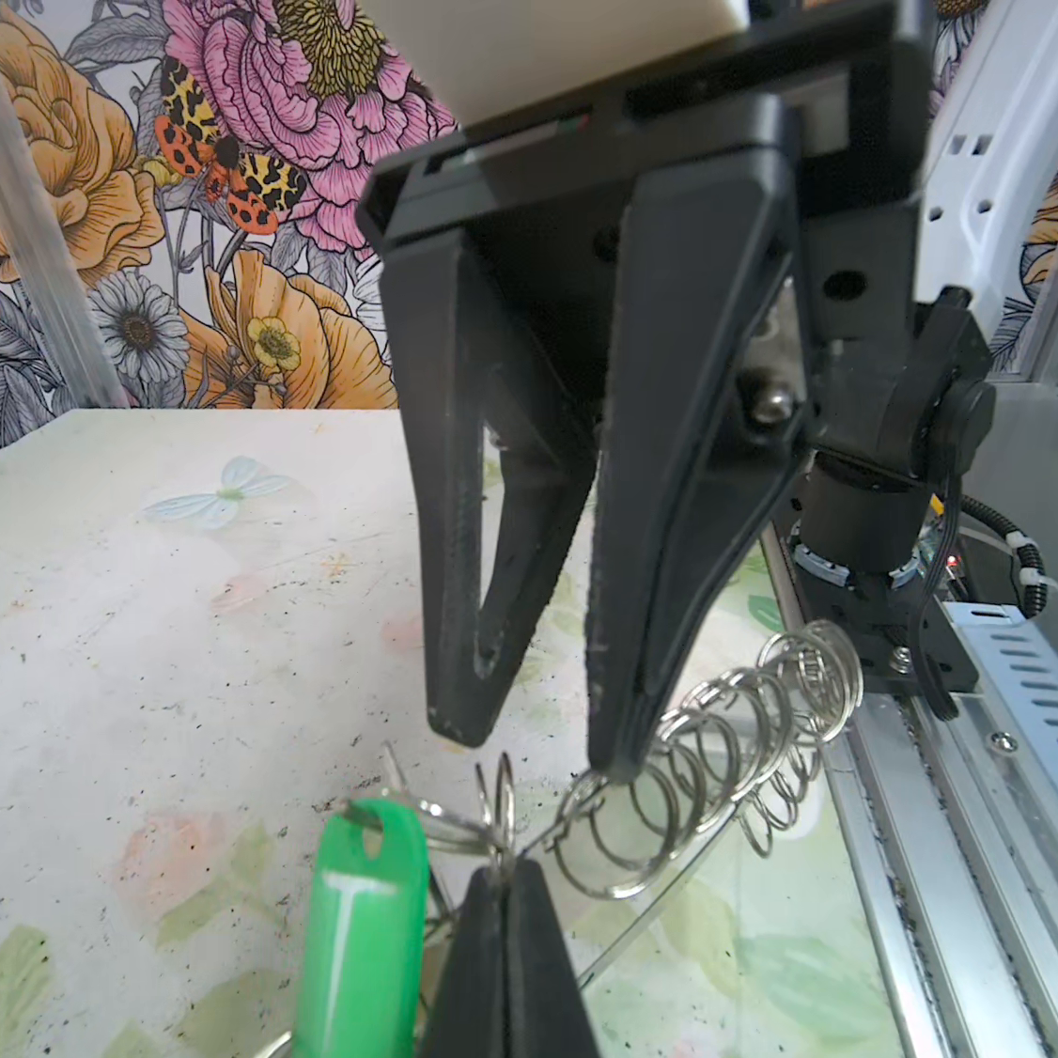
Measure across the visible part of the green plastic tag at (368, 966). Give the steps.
Real span ≈ 1.5 cm
Opposite edges: (304, 960), (419, 972)
Span in pixels = √((419 − 304)² + (972 − 960)²) = 116 px
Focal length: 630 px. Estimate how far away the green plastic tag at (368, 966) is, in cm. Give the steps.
Distance = focal length × real span ÷ span in pixels = 630 × 1.5 ÷ 116 = 8.1 cm
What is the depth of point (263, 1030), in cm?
21.9
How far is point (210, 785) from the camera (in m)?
0.30
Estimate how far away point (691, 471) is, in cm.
8.9
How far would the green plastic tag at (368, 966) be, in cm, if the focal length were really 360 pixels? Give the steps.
Distance = focal length × real span ÷ span in pixels = 360 × 1.5 ÷ 116 = 4.7 cm
